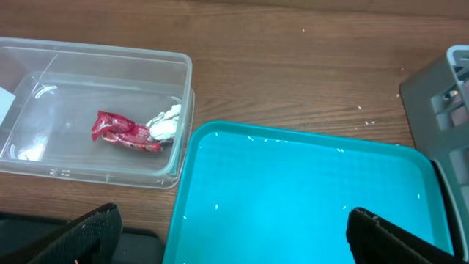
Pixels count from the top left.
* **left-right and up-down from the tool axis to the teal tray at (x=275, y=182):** 7 centimeters right; 17 centimeters down
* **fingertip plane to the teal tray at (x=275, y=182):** 24 centimeters
